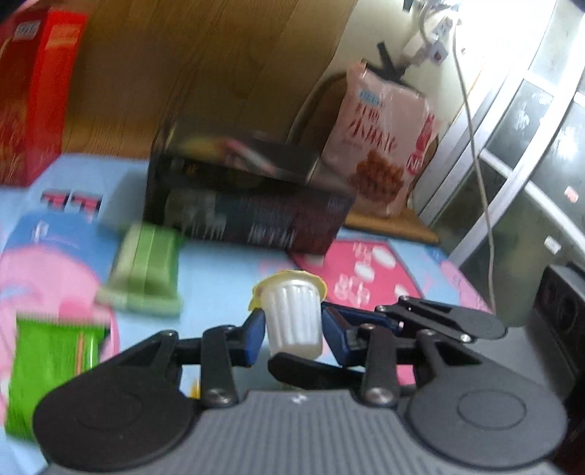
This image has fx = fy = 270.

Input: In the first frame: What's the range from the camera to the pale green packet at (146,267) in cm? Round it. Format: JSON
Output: {"value_cm": 17}
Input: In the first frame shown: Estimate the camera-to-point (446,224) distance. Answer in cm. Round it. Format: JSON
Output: {"value_cm": 65}
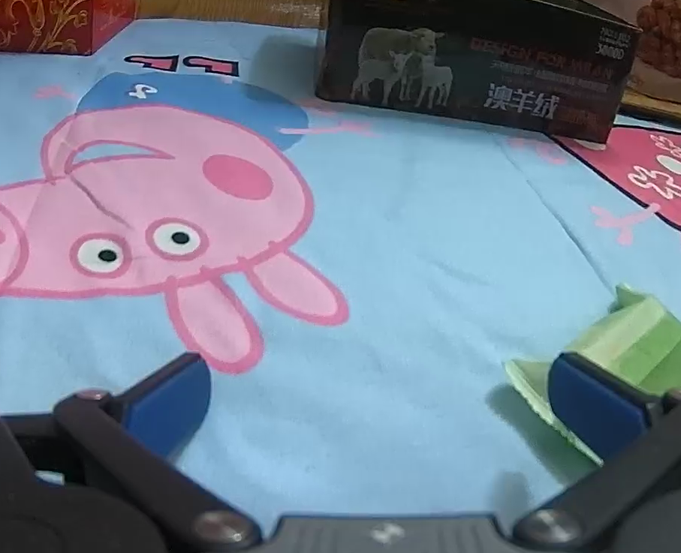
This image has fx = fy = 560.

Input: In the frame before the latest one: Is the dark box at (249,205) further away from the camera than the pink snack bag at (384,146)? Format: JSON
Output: {"value": false}
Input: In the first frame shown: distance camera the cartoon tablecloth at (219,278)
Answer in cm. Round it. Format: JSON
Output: {"value_cm": 22}
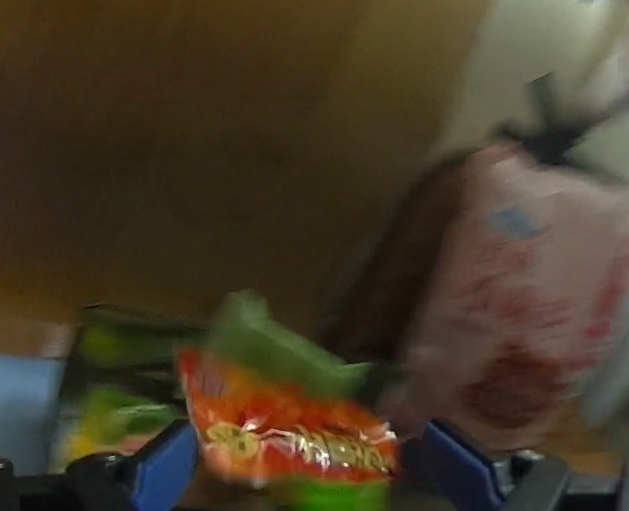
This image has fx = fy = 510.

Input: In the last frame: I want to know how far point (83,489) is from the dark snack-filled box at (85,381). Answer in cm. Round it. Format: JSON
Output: {"value_cm": 15}
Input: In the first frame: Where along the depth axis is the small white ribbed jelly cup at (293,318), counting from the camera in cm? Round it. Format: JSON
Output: {"value_cm": 14}
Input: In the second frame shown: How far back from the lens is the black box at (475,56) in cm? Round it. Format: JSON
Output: {"value_cm": 31}
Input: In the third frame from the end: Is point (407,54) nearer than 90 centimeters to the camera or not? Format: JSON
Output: {"value": true}
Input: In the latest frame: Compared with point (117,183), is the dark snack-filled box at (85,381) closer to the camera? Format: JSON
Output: {"value": true}
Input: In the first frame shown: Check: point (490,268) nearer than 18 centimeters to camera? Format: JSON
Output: {"value": false}
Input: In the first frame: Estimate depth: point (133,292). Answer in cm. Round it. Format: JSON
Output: {"value_cm": 16}
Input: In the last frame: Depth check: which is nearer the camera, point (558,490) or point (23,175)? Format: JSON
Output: {"value": "point (558,490)"}
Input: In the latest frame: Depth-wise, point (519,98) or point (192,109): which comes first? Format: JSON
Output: {"value": "point (192,109)"}
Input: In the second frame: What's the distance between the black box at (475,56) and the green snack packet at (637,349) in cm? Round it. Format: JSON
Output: {"value_cm": 21}
